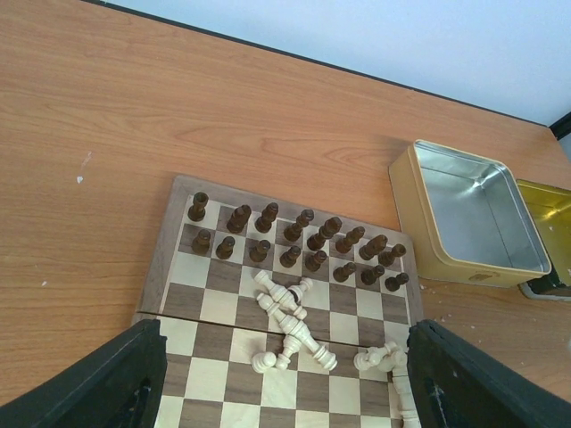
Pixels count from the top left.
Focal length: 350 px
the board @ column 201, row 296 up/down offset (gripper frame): Down by 12 cm.
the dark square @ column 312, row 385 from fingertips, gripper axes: Right by 2 cm, down by 19 cm, forward by 14 cm.
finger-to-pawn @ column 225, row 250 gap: 23 cm.
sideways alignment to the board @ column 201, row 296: Left by 7 cm.
